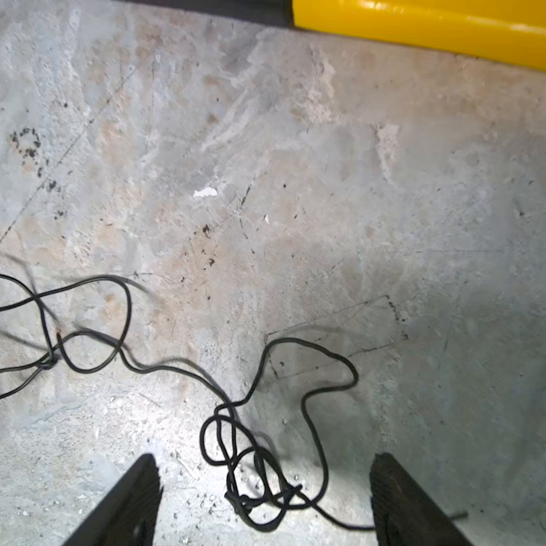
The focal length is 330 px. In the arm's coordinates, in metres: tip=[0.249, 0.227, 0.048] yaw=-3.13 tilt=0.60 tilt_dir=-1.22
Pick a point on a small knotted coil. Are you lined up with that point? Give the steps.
Small knotted coil: at (247, 477)
Going straight down, the gripper lands at: (282, 423)
Error right in the picture ≈ -0.015 m
Error up in the picture ≈ -0.023 m
Picture right, in the arm's axes = (cos(yaw), sin(yaw)) = (cos(-3.13), sin(-3.13)) = (-1.000, -0.012)
Picture up, in the arm's axes = (-sin(yaw), cos(yaw)) = (0.012, -1.000)
Move = error right × picture right + error up × picture up = -0.015 × (-1.000, -0.012) + (-0.023) × (0.012, -1.000) = (0.015, 0.023) m
Goal = tip + move = (0.249, 0.227) + (0.015, 0.023) = (0.264, 0.250) m
Length of the move = √(0.015² + 0.023²) = 0.027 m
Lined up (within 0.02 m)? 0.027 ≥ 0.02, so no
